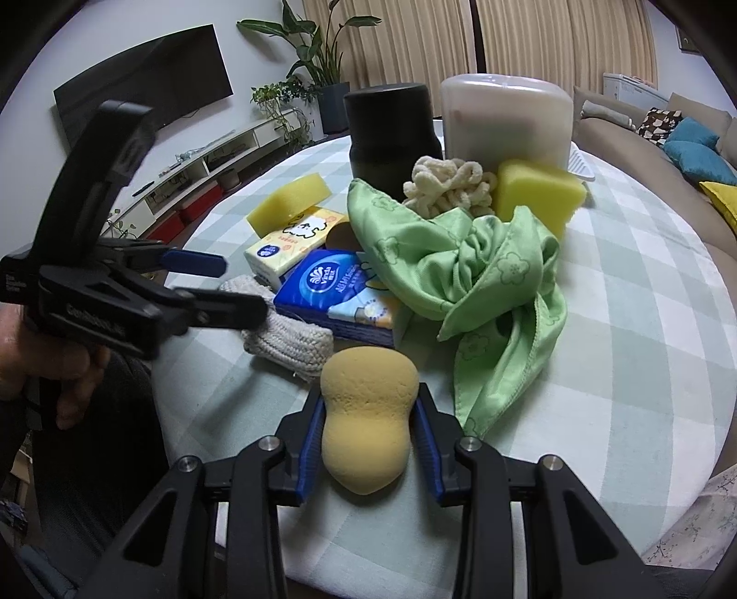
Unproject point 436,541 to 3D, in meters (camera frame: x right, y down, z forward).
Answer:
(0.027, 0.088, 0.084)

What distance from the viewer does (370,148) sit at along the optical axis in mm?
188

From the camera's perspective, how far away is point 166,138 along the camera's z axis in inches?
50.02

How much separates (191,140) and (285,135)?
761 mm

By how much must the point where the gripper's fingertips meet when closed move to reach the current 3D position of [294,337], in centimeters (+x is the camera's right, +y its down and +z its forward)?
(-3.8, -2.8, 0.7)

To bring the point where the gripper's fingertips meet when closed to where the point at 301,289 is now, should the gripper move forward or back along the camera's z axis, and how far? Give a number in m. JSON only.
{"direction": "forward", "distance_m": 0.022}

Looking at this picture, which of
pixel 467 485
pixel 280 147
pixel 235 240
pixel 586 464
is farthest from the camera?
pixel 280 147

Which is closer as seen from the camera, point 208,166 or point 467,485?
point 467,485

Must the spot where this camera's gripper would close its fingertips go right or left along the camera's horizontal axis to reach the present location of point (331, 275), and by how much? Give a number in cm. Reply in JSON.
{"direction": "left", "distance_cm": 2.1}

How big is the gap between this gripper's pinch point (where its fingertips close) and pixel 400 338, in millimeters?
35

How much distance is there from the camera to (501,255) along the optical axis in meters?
0.10

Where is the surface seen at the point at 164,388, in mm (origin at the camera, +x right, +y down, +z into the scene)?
(-143, 48, 156)

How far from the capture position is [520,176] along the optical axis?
0.422ft

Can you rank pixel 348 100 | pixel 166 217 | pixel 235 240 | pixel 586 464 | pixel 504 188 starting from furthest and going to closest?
pixel 166 217
pixel 235 240
pixel 348 100
pixel 504 188
pixel 586 464

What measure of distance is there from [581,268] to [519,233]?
113 mm

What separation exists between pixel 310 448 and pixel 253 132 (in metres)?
2.21

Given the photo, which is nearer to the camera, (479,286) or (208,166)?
(479,286)

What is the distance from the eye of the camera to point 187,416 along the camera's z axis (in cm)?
14.0

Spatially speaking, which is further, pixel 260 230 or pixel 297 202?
pixel 260 230

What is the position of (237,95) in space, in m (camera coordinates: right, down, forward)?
(-1.073, -1.838, 1.571)

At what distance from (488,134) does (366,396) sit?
0.17 meters

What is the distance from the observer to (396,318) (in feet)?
0.43

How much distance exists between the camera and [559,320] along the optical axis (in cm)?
10.0

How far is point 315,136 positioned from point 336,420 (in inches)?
104.80

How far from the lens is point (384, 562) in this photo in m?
0.08

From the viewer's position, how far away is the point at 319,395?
0.343 ft

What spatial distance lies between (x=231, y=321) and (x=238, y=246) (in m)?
0.16
